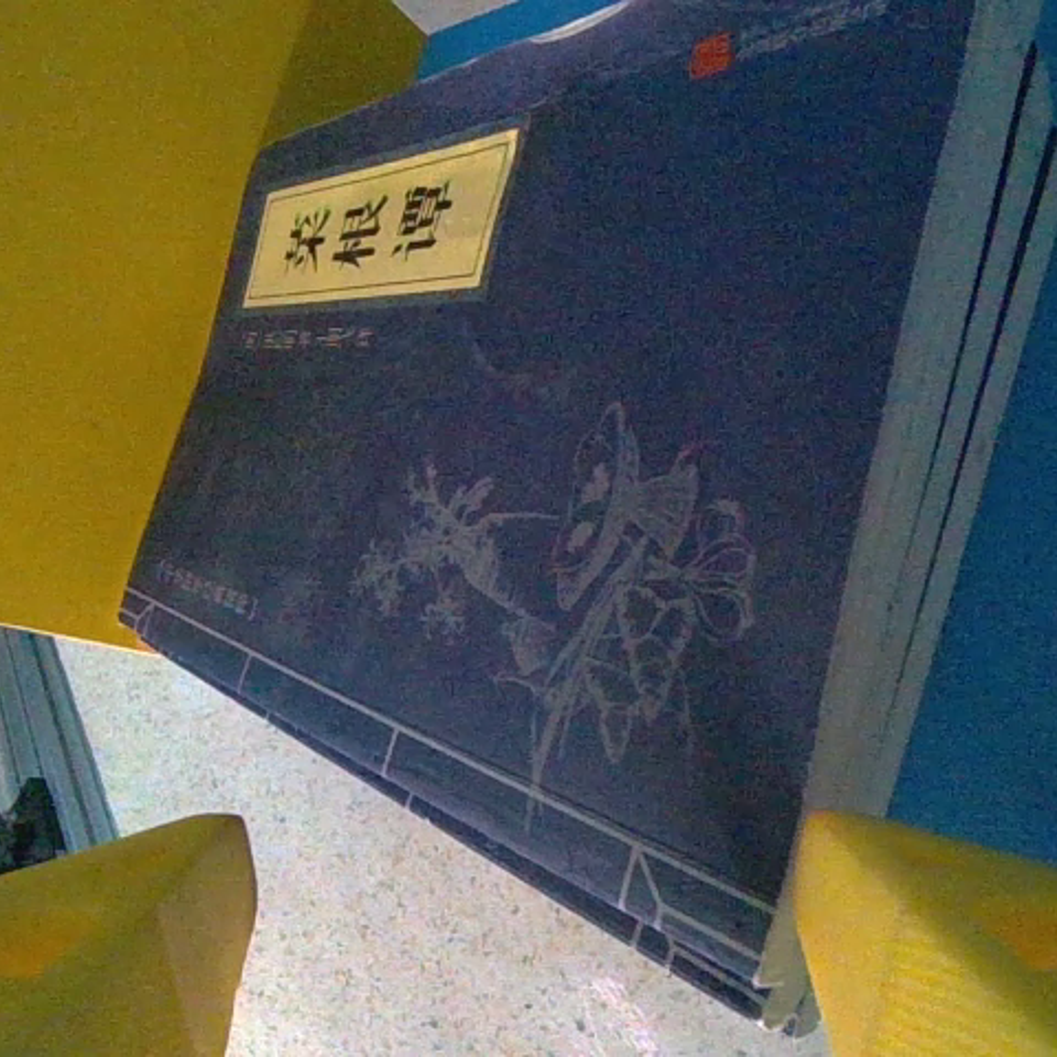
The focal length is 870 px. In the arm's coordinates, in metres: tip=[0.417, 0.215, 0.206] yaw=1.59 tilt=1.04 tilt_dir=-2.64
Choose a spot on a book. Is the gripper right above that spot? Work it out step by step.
Book: pixel (578, 463)
Where the gripper would land: (625, 864)
Gap right in the picture ≈ 0.000 m
Gap up in the picture ≈ 0.054 m
Picture right, in the arm's axes = (cos(yaw), sin(yaw)) = (cos(1.59), sin(1.59)) = (-0.019, 1.000)
Picture up, in the arm's axes = (-sin(yaw), cos(yaw)) = (-1.000, -0.019)
Move = gap right × picture right + gap up × picture up = 0.000 × (-0.019, 1.000) + 0.054 × (-1.000, -0.019) = (-0.054, -0.001) m
New position = tip + move = (0.417, 0.215) + (-0.054, -0.001) = (0.363, 0.214) m
Length of the move = √((-0.054)² + (-0.001)²) = 0.054 m
Lined up (within 0.02 m)? 0.054 ≥ 0.02, so no
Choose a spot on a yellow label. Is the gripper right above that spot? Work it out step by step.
Yellow label: pixel (406, 225)
Where the gripper would land: (625, 864)
Gap right in the picture ≈ -0.034 m
Gap up in the picture ≈ 0.116 m
Picture right, in the arm's axes = (cos(yaw), sin(yaw)) = (cos(1.59), sin(1.59)) = (-0.019, 1.000)
Picture up, in the arm's axes = (-sin(yaw), cos(yaw)) = (-1.000, -0.019)
Move = gap right × picture right + gap up × picture up = -0.034 × (-0.019, 1.000) + 0.116 × (-1.000, -0.019) = (-0.115, -0.036) m
New position = tip + move = (0.417, 0.215) + (-0.115, -0.036) = (0.302, 0.179) m
Length of the move = √((-0.115)² + (-0.036)²) = 0.121 m
Lined up (within 0.02 m)? 0.121 ≥ 0.02, so no
